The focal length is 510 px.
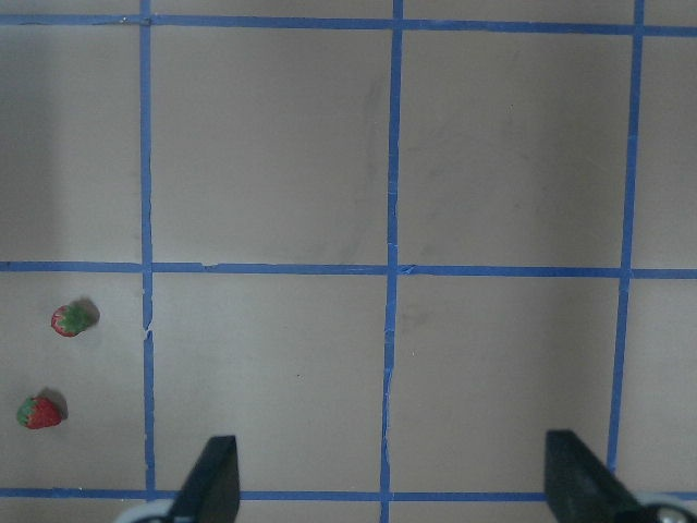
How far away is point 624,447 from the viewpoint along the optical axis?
52.9 cm

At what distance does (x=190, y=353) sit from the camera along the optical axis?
20.15 inches

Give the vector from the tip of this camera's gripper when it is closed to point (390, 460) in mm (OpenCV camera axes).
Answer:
(30, 147, 366)

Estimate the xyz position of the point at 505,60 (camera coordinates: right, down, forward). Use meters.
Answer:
(0.152, -0.197, 0.491)

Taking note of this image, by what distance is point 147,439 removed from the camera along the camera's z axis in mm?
519

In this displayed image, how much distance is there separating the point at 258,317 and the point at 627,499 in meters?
0.427

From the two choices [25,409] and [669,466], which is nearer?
[25,409]

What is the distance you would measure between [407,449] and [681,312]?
1.032 ft

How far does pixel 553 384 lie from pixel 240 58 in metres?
0.453

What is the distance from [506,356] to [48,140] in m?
0.504

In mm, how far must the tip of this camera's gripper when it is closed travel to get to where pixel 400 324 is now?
355

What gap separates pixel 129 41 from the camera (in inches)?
19.02

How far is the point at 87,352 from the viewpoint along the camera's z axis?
1.671 feet

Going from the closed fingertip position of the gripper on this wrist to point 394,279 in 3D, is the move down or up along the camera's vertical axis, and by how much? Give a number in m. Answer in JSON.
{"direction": "up", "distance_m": 0.041}

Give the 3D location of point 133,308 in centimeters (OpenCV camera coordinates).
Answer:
(-21.7, 4.6, 50.6)

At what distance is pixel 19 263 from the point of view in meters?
0.500

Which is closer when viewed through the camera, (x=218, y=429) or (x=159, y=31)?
(x=159, y=31)

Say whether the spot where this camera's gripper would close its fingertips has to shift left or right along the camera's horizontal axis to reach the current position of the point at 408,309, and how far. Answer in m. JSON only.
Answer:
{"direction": "right", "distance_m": 0.047}

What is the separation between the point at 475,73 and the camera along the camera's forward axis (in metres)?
0.492

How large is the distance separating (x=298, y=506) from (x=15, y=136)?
46.7 cm

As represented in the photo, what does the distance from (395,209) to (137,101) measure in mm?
272

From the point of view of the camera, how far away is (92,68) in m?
0.485

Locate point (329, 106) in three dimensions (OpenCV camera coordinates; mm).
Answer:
(-20, -153, 492)

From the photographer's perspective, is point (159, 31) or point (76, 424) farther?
point (76, 424)

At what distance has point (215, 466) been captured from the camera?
12.7 cm
